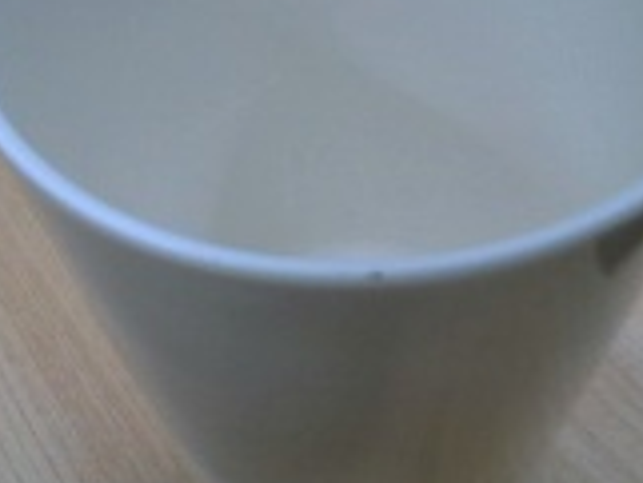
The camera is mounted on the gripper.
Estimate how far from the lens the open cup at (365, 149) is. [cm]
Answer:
About 13.4 cm
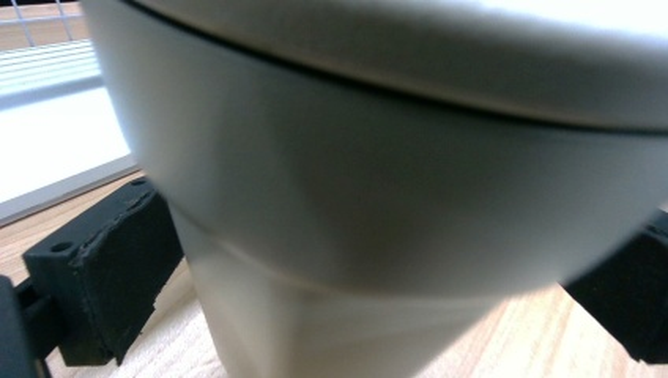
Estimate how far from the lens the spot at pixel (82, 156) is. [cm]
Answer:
About 17.9 cm
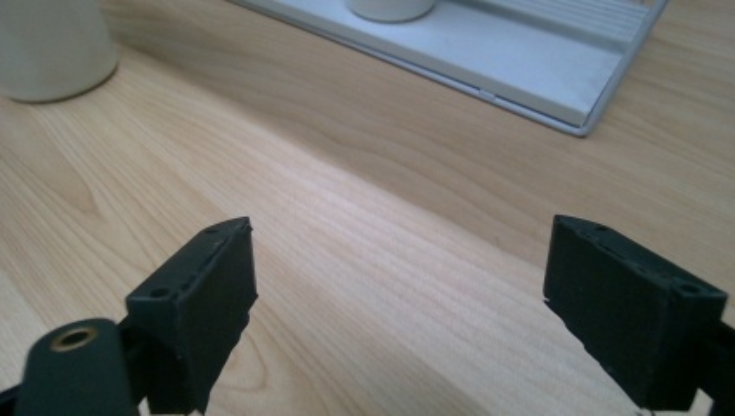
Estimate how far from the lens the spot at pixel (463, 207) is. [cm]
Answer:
About 17.9 cm
